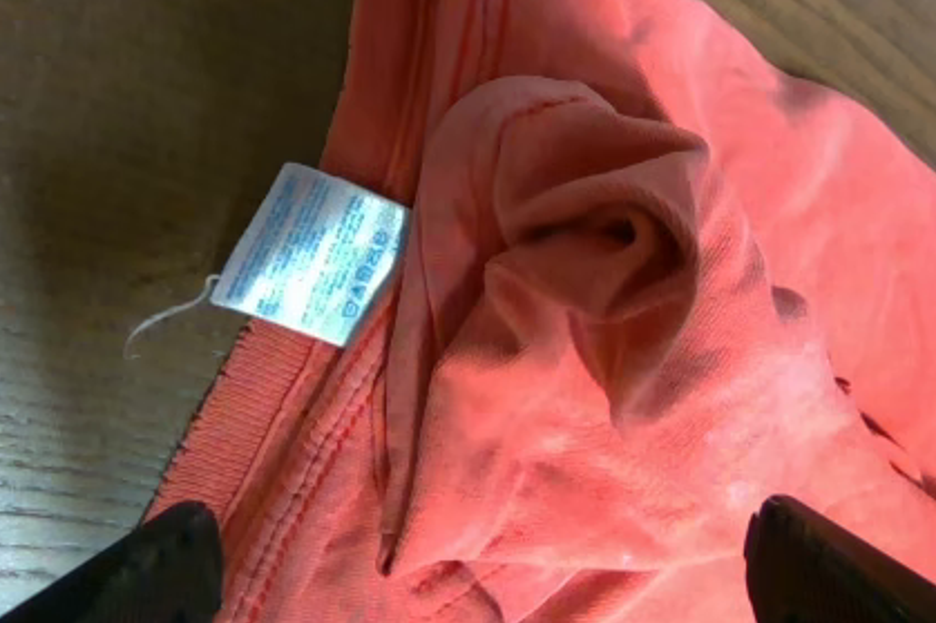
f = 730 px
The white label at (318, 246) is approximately 2.8 cm in width.
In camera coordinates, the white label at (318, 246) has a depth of 14.0 cm.
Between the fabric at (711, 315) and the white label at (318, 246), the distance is 7.6 cm.
